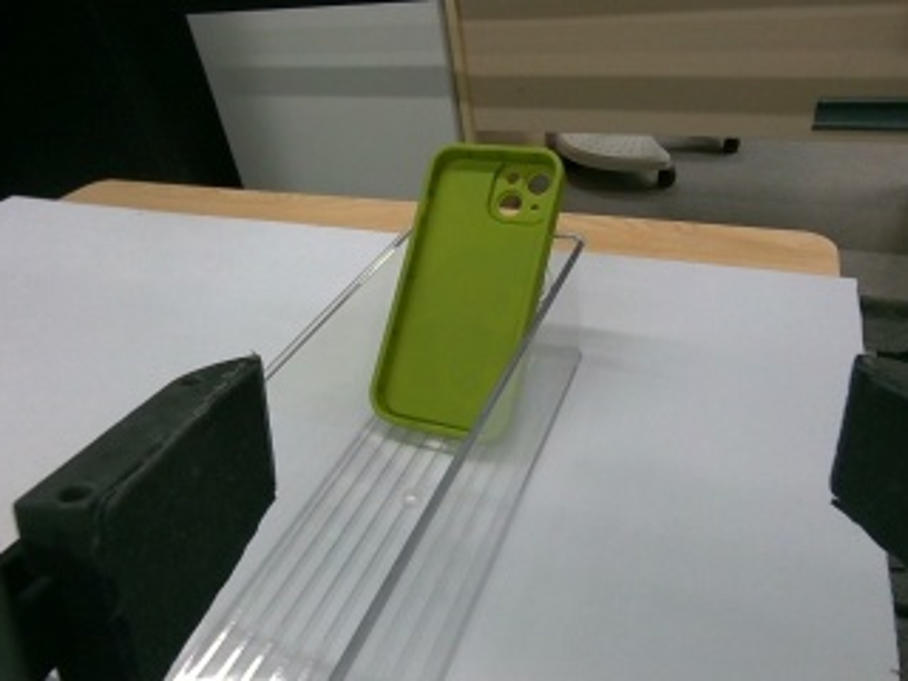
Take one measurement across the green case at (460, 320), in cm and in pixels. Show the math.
Actual size ≈ 15.4 cm
Edge pixels: (431, 432), (505, 149)
Size in pixels = √((505 − 431)² + (432 − 149)²) = 293 px
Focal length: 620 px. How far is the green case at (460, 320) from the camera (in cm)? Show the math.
Distance = focal length × actual size / size in pixels = 620 × 15.4 / 293 = 32.6 cm
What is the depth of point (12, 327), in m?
0.44
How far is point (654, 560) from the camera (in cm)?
24.4
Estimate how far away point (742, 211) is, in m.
1.75
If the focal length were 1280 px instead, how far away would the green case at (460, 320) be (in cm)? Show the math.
Distance = focal length × actual size / size in pixels = 1280 × 15.4 / 293 = 67.3 cm
